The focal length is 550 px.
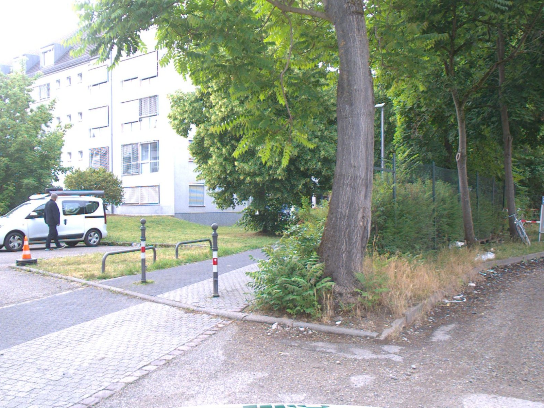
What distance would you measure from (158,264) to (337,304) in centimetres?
614

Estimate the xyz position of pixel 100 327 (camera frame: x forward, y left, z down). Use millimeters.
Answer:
(6537, 2053, 1411)

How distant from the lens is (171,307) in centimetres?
770

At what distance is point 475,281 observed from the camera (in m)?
9.70

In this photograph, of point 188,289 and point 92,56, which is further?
point 188,289

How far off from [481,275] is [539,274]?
1.24 m

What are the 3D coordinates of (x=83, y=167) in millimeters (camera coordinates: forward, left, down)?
(45038, 15651, -2880)

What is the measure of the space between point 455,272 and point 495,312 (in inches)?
93.4

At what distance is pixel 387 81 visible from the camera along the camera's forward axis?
364 inches

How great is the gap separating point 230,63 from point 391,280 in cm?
339

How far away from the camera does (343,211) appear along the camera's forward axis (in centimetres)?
685

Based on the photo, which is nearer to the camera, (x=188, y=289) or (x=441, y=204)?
(x=188, y=289)

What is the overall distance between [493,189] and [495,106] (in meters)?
3.65

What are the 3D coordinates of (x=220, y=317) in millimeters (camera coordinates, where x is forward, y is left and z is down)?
(6984, 661, 1378)

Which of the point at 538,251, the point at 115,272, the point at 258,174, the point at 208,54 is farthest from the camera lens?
the point at 258,174

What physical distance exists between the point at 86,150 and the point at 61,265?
3471 centimetres

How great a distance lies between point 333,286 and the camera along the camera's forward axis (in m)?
6.69

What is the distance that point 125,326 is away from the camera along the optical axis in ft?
21.6

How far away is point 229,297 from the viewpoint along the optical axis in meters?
8.22

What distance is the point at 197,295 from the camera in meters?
8.33

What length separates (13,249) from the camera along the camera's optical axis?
1742 cm

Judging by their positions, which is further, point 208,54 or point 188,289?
point 188,289

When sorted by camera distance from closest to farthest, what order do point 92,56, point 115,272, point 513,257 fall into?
point 92,56, point 115,272, point 513,257
